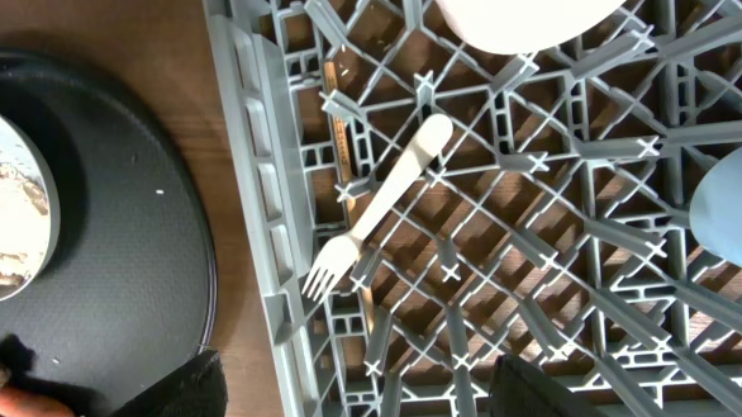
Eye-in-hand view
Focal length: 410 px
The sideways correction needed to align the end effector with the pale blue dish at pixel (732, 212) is 20cm to the right.
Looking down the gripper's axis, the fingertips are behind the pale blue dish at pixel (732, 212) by 13cm.
